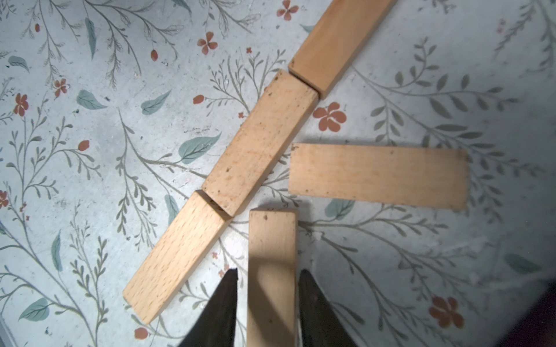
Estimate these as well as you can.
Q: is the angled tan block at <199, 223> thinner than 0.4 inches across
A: no
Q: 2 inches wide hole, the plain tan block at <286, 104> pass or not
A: yes
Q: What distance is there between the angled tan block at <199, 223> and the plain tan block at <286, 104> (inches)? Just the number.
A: 3.0
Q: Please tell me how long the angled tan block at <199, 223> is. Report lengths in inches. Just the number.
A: 3.0
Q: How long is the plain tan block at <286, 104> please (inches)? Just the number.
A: 2.9
